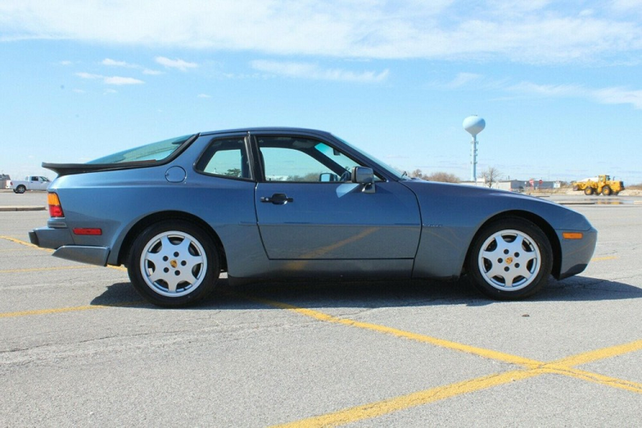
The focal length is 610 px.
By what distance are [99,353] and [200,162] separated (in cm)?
190

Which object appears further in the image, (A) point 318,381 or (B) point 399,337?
(B) point 399,337

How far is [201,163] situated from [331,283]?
187 centimetres

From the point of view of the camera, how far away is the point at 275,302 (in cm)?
516

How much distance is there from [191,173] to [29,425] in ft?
8.83

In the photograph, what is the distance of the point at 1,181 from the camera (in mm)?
73938

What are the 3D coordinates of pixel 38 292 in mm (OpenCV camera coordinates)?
(-2567, 717, 5551)

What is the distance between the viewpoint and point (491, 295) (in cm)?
517

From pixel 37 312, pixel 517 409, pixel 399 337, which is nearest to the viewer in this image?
pixel 517 409

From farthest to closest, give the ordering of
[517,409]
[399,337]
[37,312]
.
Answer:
[37,312]
[399,337]
[517,409]

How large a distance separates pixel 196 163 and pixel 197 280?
954 mm

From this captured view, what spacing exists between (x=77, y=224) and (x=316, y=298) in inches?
81.2

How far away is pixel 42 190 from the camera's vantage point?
5888 cm

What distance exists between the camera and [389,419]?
104 inches

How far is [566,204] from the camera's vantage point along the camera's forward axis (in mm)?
32188

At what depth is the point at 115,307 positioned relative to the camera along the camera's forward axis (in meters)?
4.97

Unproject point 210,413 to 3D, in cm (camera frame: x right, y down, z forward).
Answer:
(-49, 89, 273)

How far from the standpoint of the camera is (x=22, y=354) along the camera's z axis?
11.9 feet

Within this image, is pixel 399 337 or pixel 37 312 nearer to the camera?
pixel 399 337

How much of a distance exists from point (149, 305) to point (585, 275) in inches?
182

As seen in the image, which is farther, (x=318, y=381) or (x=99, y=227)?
(x=99, y=227)

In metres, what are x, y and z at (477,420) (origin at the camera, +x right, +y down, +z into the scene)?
(0.67, 0.89, 2.63)

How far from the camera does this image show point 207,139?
5145 millimetres
